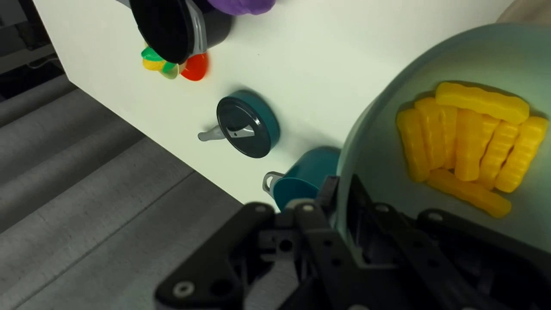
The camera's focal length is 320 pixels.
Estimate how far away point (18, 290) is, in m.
0.75
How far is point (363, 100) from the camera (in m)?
0.38
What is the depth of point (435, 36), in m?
0.29
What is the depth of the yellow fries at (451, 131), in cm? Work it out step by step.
Real size ≈ 7.9 cm
Edge pixels: (403, 110), (529, 167)
Size in pixels = √((529 - 403)² + (167 - 110)²) = 138 px
Depth = focal length × real size / size in pixels = 320 × 7.9 / 138 = 18.3 cm
